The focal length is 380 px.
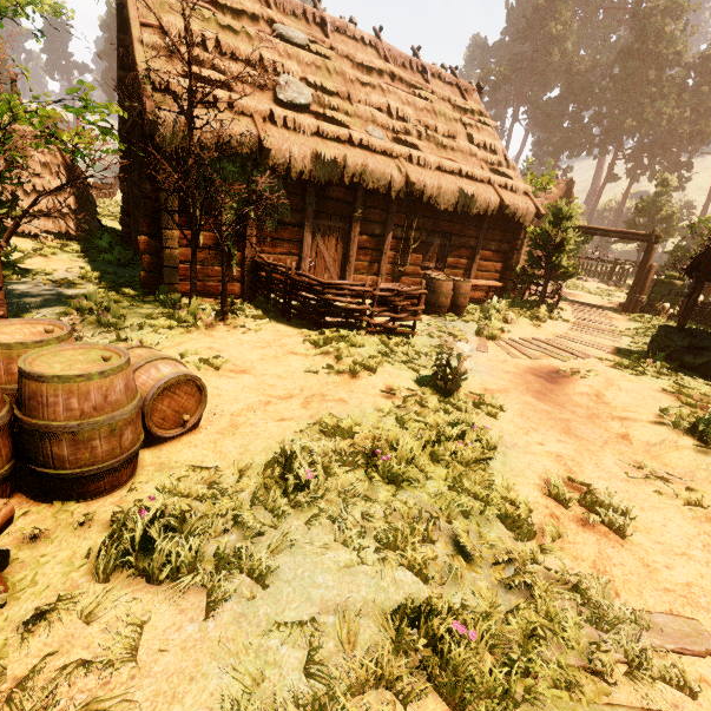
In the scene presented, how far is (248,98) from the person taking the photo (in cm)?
805

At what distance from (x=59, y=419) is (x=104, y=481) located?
605mm

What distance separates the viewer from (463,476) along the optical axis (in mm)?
3520

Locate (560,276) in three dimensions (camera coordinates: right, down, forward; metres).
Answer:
(6.96, -2.69, 12.68)

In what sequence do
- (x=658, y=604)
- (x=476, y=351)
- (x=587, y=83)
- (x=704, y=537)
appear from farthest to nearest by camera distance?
(x=587, y=83) > (x=476, y=351) > (x=704, y=537) > (x=658, y=604)

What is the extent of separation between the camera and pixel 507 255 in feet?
46.3

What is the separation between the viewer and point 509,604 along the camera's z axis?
2552 mm

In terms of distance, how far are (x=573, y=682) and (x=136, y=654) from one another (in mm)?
2338

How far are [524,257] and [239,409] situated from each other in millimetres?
32351

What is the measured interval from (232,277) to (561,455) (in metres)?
7.71

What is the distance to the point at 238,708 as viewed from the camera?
167cm

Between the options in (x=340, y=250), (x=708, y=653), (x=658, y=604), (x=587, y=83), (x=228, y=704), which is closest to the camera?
(x=228, y=704)

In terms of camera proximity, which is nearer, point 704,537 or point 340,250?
point 704,537

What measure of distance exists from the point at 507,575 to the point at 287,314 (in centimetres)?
659

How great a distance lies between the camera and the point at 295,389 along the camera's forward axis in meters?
5.22

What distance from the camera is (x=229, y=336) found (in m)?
6.58

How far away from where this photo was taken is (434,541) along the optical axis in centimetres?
279

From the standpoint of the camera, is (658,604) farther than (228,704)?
Yes

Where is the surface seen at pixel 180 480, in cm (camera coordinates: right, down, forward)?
(-143, 102, 311)

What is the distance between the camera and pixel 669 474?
174 inches

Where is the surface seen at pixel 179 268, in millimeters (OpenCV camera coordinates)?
(-3861, -1926, 8376)

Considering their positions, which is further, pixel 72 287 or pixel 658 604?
pixel 72 287

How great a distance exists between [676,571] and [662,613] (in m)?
0.63
